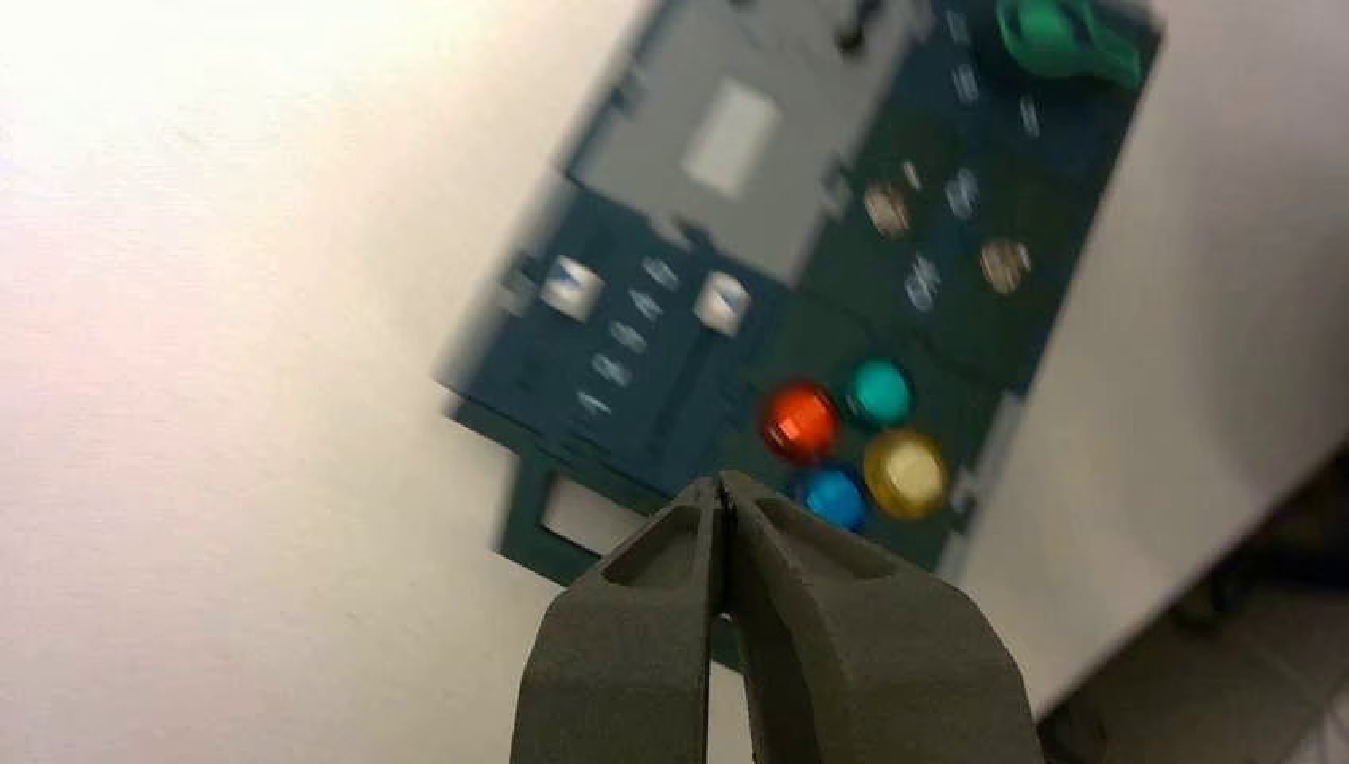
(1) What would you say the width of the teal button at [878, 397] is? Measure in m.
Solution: That'd be about 0.024 m.
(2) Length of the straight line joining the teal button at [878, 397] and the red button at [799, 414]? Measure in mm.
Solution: Somewhere around 33 mm.
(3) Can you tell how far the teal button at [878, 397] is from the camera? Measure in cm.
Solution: That's 27.1 cm.
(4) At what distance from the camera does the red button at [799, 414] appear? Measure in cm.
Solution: It's 26.7 cm away.
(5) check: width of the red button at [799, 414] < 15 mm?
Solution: No
